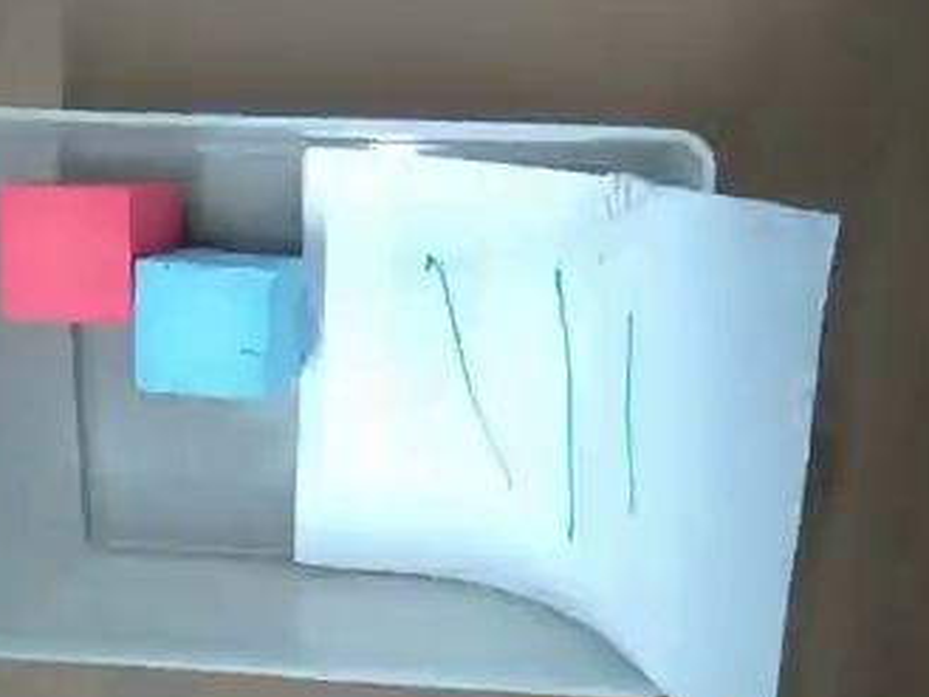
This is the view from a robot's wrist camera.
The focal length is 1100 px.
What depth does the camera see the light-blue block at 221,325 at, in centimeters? The light-blue block at 221,325 sits about 48.9 cm away.
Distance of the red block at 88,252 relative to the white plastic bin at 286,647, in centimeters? 19.7 cm or so.
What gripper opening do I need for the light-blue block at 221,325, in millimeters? That'd be about 76 mm.
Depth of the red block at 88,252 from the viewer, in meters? About 0.481 m from the camera.
